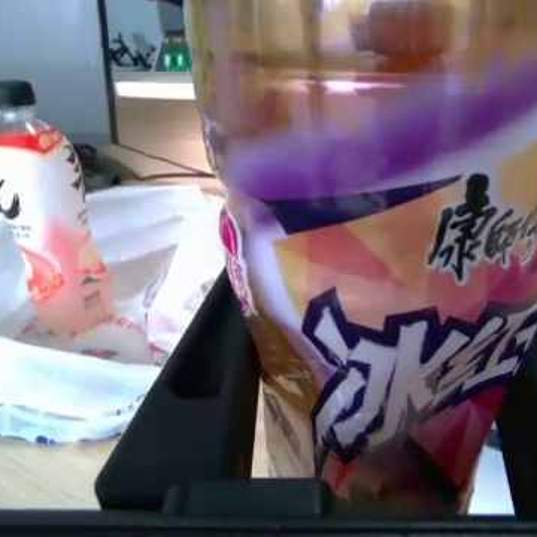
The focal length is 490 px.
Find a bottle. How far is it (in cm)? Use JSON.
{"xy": [32, 163], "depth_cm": 36.9}
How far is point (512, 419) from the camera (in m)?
0.092
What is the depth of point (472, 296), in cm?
7.1
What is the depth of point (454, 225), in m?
0.065
